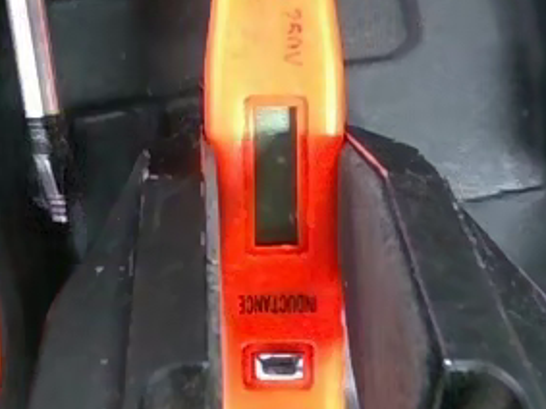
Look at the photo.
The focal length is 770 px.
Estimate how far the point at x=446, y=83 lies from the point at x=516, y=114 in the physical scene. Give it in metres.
0.013 metres
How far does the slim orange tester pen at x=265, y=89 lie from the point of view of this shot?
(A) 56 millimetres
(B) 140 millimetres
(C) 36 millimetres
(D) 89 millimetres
D
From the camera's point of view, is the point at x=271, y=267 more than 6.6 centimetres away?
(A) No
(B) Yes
B
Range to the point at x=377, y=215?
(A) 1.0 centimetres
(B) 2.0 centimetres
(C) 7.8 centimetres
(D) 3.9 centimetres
C
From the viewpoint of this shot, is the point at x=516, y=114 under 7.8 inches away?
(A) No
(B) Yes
B
